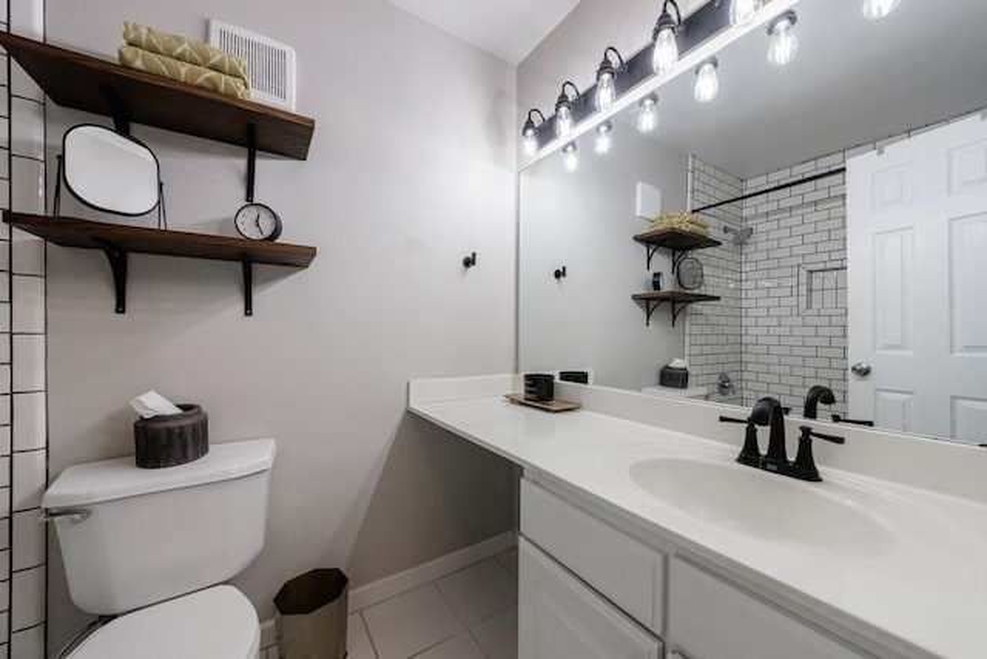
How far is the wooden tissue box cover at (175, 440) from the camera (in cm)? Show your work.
Edges: (133, 436), (209, 436)
Actual size ~ 20.4 cm
Apparent size = 209 - 133 = 76 px
Focal length ~ 360 px
Distance from the camera = focal length * actual size / apparent size = 360 * 20.4 / 76 = 96.6 cm
